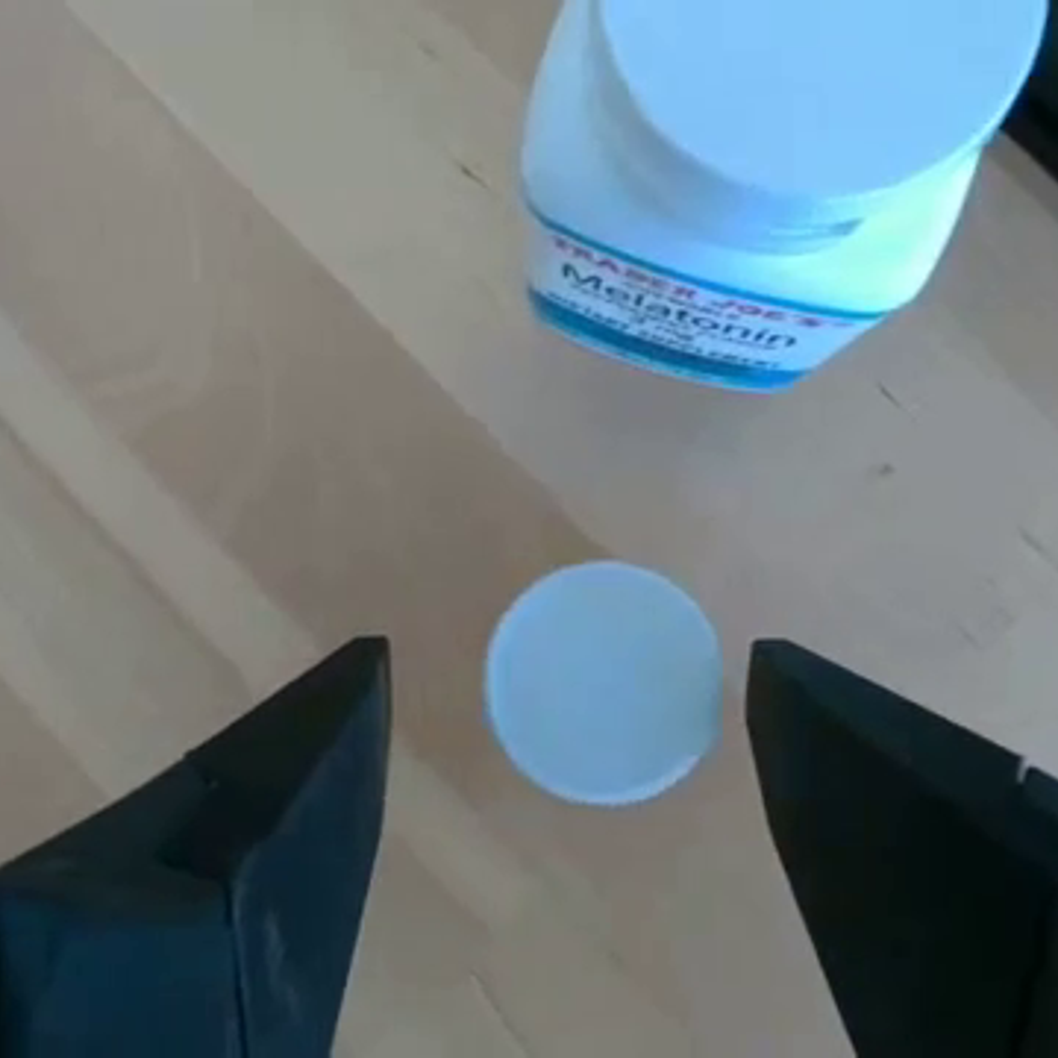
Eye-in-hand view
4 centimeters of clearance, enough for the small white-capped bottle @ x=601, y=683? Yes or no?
yes
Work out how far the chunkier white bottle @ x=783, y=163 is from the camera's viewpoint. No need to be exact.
about 8 centimeters
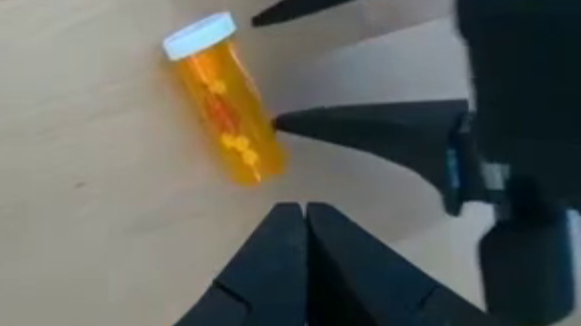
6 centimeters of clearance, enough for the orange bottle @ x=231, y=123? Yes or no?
yes
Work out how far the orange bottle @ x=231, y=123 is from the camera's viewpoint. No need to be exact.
about 25 centimeters
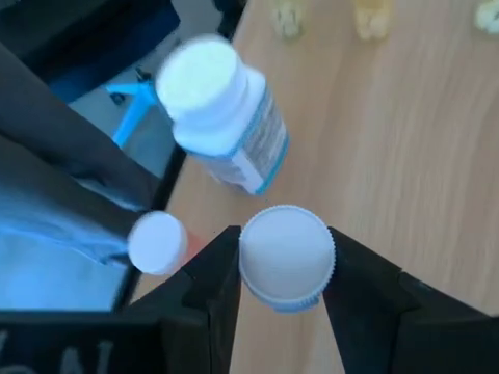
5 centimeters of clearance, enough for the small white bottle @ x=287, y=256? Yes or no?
yes
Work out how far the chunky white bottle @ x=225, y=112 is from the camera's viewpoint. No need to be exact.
about 15 centimeters
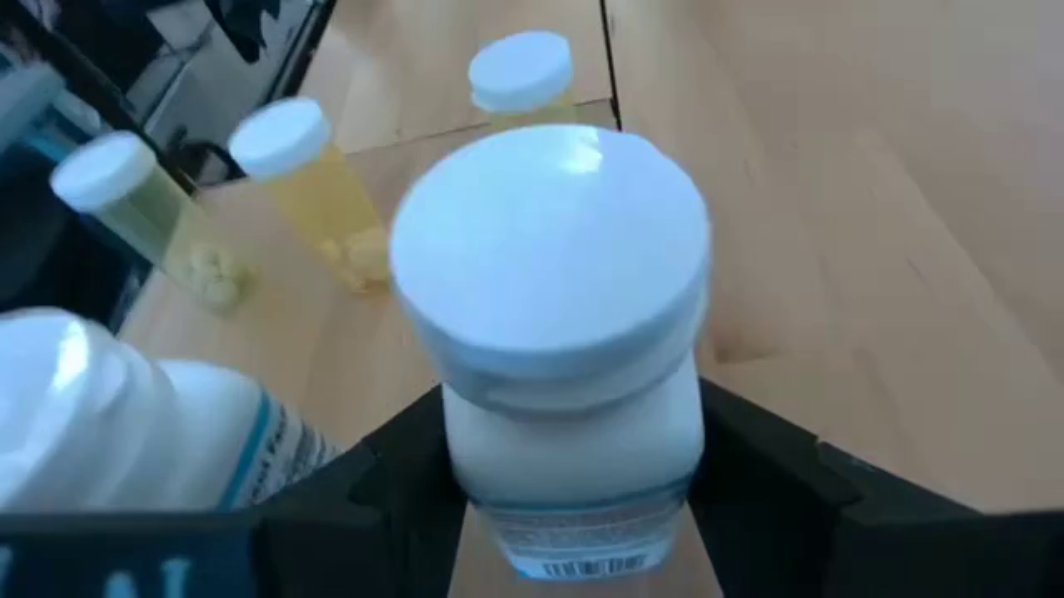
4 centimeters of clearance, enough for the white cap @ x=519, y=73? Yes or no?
yes
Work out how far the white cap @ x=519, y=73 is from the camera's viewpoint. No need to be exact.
about 13 centimeters
